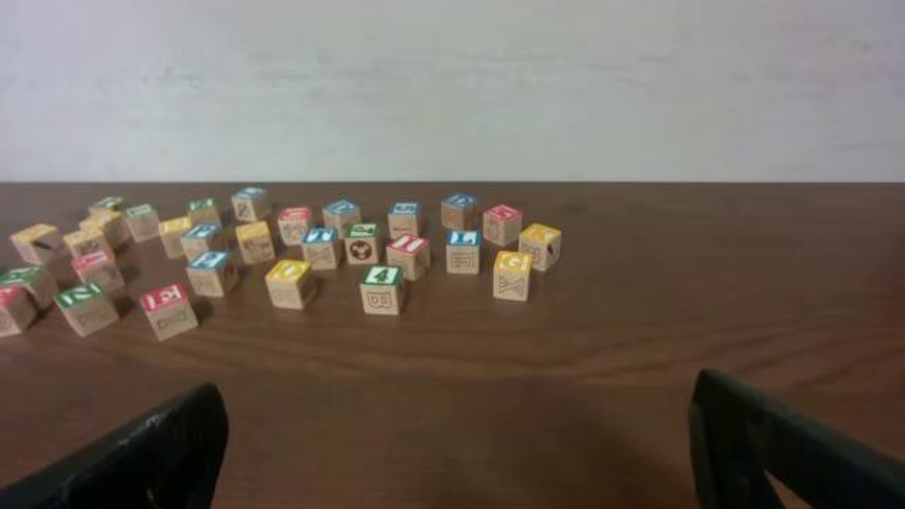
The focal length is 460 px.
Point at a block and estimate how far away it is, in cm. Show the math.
Position in the image: (164, 303)
Edge pixels: (160, 289), (178, 332)
Size in the image = √((178 − 160)² + (332 − 289)²) = 47 px
True size ≈ 3.7 cm
Distance from the camera = focal length × true size ÷ size in the image = 460 × 3.7 ÷ 47 = 36.2 cm
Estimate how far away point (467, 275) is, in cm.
43.0
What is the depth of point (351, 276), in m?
0.434
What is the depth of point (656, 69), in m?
0.535
